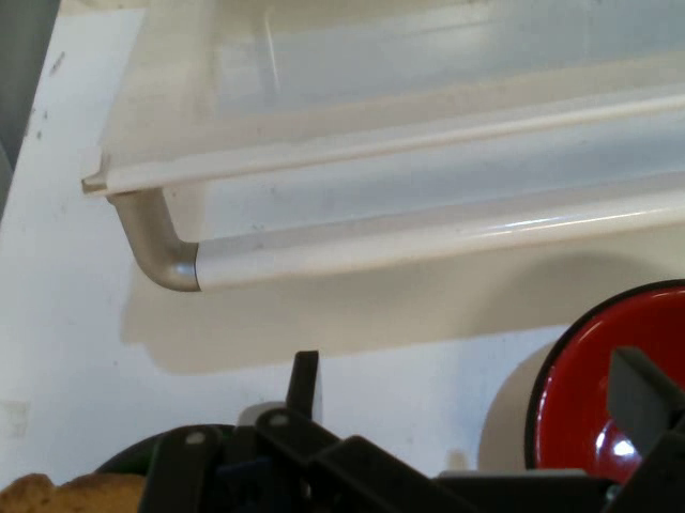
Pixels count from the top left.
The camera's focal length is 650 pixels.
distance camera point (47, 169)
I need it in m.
I'd say 0.415 meters.

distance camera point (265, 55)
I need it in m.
I'd say 0.429 meters.

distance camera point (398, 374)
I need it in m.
I'd say 0.342 meters.

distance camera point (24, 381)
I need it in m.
I'd say 0.363 meters.

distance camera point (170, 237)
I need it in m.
I'd say 0.254 meters.

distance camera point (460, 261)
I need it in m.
I'd say 0.363 meters.

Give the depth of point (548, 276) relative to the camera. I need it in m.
I'd say 0.355 meters.

